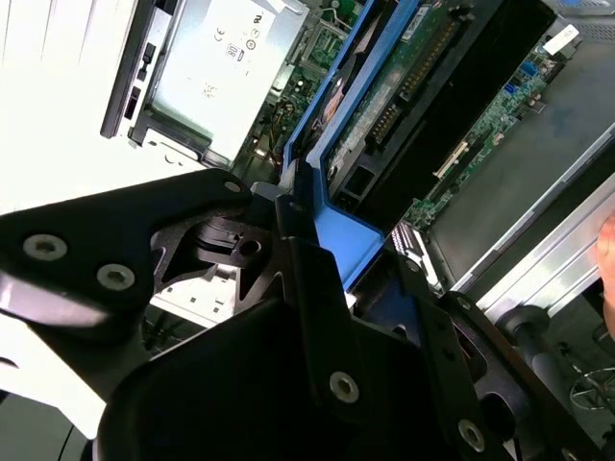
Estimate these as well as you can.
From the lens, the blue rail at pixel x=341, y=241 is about 129 millimeters away.
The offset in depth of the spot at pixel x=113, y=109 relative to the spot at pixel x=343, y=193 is 154 millimeters.
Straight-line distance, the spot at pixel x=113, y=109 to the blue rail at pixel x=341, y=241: 242 millimeters.
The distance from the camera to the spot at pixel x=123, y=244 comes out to 75 millimeters.
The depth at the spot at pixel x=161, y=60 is 274 millimeters.
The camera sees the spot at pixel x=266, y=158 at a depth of 428 millimeters.
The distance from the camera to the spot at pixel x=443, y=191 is 468 millimeters.
